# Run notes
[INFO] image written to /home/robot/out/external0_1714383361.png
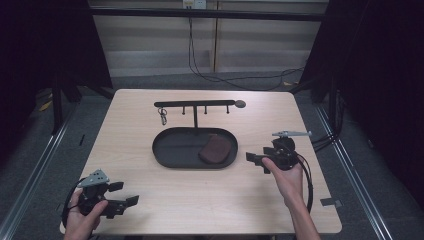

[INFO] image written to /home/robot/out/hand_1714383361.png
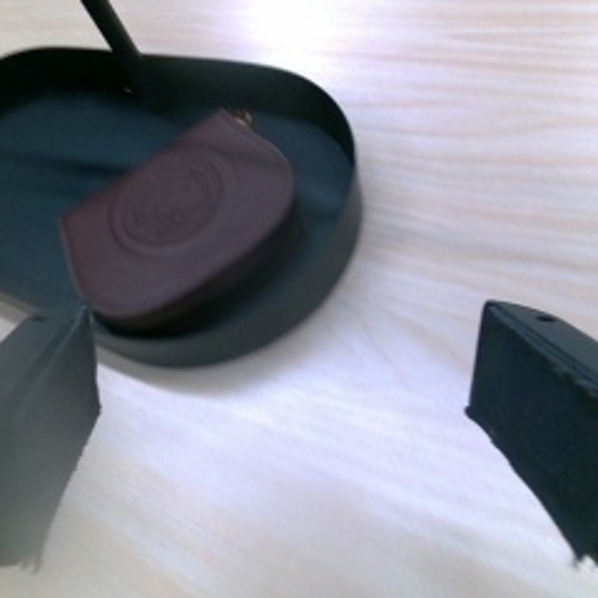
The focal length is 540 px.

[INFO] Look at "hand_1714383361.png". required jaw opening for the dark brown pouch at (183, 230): 0.104 m.
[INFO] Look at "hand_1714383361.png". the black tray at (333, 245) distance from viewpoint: 0.209 m.
